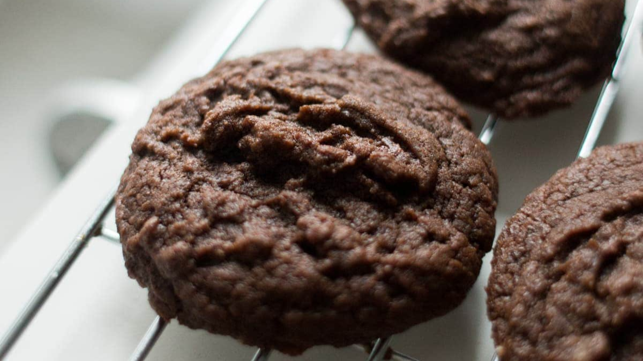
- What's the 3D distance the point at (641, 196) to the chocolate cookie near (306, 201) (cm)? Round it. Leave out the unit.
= 6
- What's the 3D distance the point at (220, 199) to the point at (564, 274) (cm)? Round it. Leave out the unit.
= 6
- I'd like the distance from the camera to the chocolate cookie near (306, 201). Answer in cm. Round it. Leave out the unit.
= 19
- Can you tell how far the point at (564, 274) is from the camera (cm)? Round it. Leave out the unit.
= 18
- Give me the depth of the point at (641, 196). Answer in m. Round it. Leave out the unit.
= 0.18
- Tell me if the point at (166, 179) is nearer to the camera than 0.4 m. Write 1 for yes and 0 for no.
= 1
